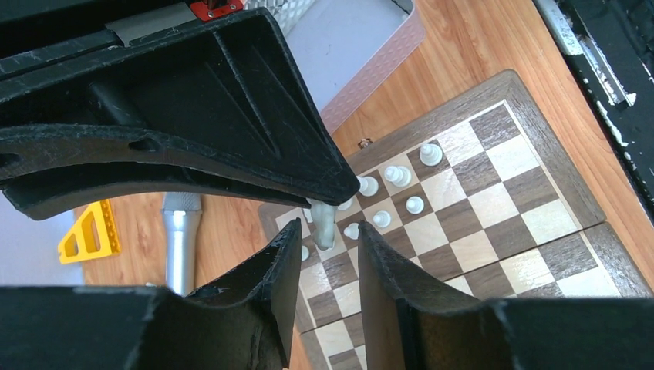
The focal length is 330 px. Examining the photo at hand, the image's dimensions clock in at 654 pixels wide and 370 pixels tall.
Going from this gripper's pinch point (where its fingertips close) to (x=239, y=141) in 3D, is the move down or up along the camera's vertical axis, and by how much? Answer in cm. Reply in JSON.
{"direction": "up", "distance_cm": 3.4}

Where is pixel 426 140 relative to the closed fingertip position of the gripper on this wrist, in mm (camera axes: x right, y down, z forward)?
(87, -61, 159)

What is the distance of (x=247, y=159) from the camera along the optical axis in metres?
0.119

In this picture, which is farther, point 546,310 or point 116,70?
point 116,70

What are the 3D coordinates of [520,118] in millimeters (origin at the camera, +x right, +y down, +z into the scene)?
(157, -59, 277)

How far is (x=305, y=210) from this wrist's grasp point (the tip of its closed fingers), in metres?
0.202

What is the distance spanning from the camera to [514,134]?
278 mm

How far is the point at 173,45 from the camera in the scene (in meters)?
0.102

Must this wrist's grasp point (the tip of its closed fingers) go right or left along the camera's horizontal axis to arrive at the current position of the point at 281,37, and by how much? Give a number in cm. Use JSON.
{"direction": "left", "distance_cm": 1.8}

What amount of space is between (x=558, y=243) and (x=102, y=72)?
0.303m

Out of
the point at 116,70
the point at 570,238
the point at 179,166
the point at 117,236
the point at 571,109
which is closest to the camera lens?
the point at 116,70

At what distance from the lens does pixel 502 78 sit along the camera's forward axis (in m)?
0.286

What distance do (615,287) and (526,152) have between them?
118mm

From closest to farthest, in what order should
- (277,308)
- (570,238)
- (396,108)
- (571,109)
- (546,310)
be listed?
(546,310)
(277,308)
(570,238)
(571,109)
(396,108)

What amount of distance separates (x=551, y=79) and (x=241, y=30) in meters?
0.287

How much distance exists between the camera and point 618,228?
0.264 m

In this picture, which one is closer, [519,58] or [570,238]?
[570,238]

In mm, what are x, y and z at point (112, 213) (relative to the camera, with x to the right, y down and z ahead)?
(-346, 40, 519)

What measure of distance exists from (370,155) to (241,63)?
21.7 cm

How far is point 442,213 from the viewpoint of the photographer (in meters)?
0.297

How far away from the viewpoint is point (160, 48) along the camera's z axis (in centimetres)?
10.0

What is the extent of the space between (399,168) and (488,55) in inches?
5.44

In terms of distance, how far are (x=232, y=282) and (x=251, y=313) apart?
0.035m

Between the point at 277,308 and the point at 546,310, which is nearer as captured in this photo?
the point at 546,310

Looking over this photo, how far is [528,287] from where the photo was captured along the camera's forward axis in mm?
265

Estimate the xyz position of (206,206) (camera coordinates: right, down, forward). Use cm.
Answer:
(-16.8, 2.4, 44.2)

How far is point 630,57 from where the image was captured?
0.271 metres
